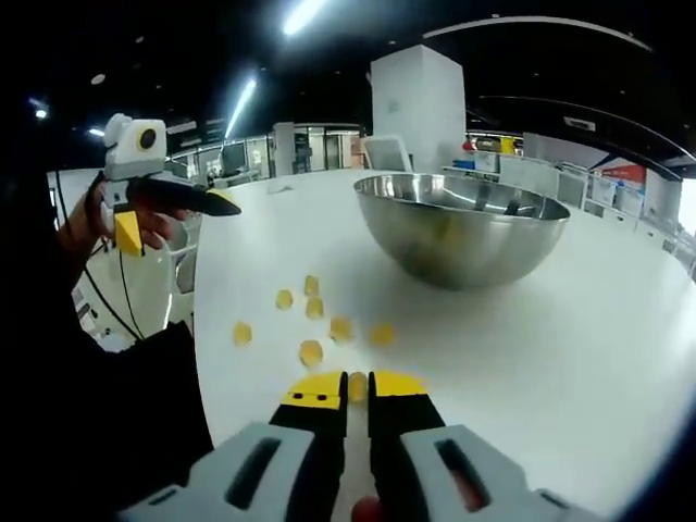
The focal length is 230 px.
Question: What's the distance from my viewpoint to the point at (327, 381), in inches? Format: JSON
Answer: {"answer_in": 3.7}

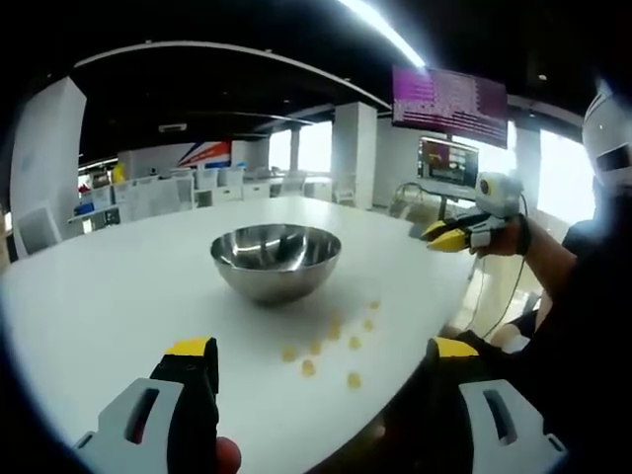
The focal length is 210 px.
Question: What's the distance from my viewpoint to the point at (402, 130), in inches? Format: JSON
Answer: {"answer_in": 173.8}

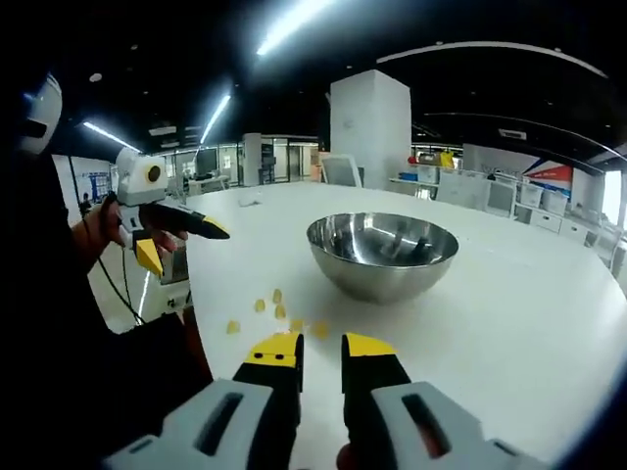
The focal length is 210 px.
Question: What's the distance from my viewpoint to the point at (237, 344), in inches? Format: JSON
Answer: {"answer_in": 7.2}

